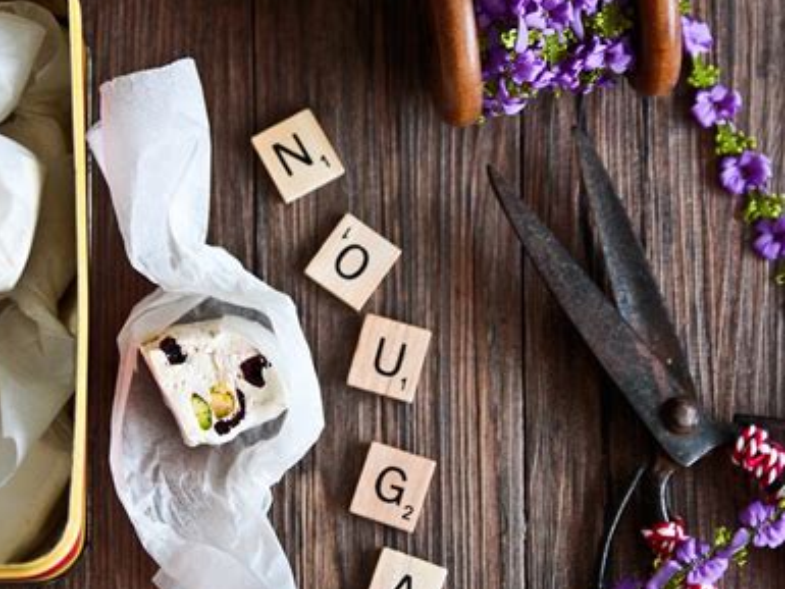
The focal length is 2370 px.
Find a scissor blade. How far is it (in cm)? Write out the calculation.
Pixel: (604, 331)
Edges: (490, 166), (698, 457)
Size in pixels = sqrt((698 - 490)**2 + (457 - 166)**2) = 358 px
Actual size ~ 8.9 cm
Depth = focal length * actual size / size in pixels = 2370 * 8.9 / 358 = 58.9 cm
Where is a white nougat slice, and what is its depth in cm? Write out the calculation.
Pixel: (215, 380)
Edges: (151, 337), (272, 420)
Size in pixels = sqrt((272 - 151)**2 + (420 - 337)**2) = 147 px
Actual size ~ 3.5 cm
Depth = focal length * actual size / size in pixels = 2370 * 3.5 / 147 = 56.4 cm
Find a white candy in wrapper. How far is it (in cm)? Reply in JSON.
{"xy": [200, 288], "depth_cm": 57.8}
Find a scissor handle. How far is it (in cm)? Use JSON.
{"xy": [659, 512], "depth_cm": 59.5}
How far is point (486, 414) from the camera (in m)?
0.603
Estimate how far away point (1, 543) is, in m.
0.556
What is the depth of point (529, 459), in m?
0.602
